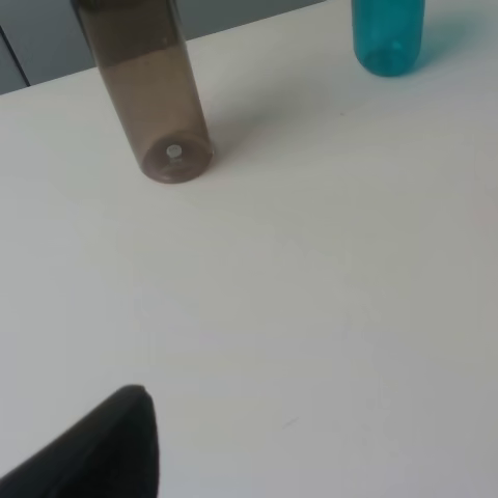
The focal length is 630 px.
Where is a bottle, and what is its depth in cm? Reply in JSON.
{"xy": [135, 36], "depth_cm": 42.4}
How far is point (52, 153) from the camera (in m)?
0.539
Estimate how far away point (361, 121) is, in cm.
56.3
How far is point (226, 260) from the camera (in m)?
0.464
